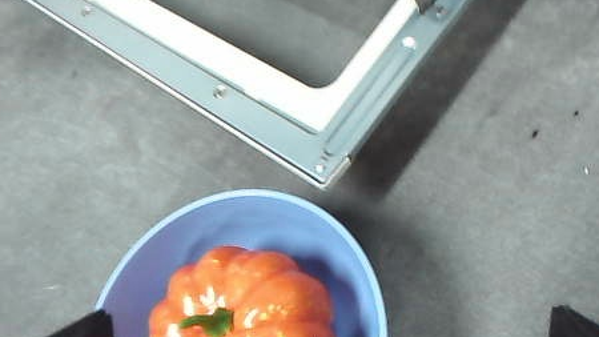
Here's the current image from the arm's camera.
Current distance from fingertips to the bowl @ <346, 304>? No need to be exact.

17 cm

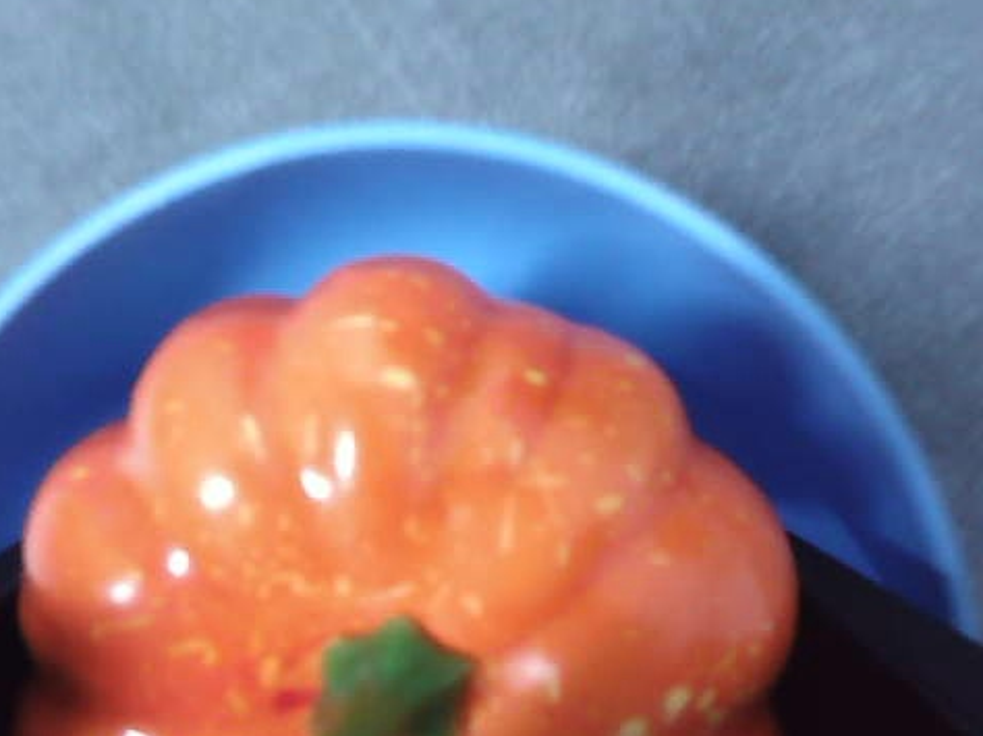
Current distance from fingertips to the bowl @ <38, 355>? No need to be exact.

6 cm

